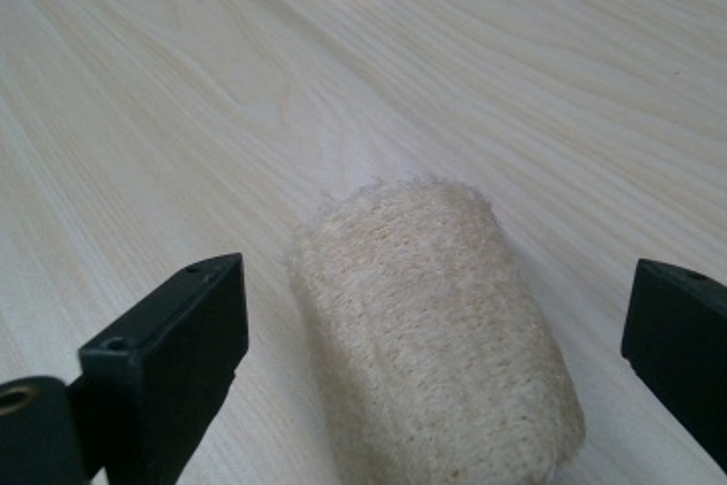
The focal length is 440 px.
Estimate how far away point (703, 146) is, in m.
0.191
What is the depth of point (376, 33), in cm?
22.9
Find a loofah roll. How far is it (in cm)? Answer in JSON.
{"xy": [453, 409], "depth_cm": 8.7}
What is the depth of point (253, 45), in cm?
22.8
